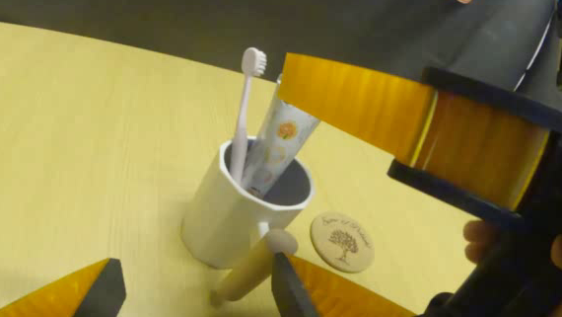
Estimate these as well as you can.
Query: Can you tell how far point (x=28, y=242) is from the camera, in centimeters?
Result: Its depth is about 19.3 centimeters.
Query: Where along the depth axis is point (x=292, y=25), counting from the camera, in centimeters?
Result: 59.3 centimeters.
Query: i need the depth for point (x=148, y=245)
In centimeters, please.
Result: It's 26.1 centimeters away.
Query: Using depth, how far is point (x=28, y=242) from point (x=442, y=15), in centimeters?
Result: I'd say 86.2 centimeters.
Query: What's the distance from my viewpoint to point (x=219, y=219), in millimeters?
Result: It's about 240 millimeters away.
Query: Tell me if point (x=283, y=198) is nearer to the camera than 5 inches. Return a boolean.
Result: False
